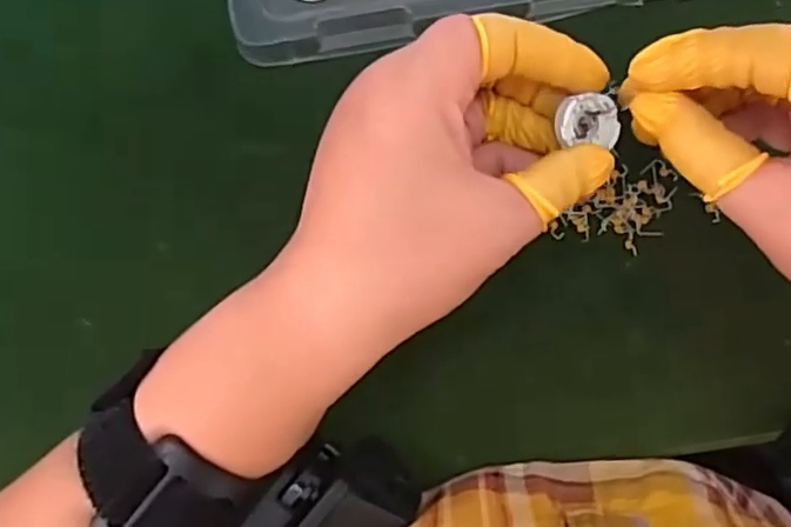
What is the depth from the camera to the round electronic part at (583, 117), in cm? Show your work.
Edge pixels: (553, 123), (620, 123)
True span parallel to the image plane ≈ 2.3 cm
Span in pixels = 620 - 553 = 67 px
Focal length ≈ 710 px
Depth = focal length × true span / span in pixels = 710 × 2.3 / 67 = 24.4 cm
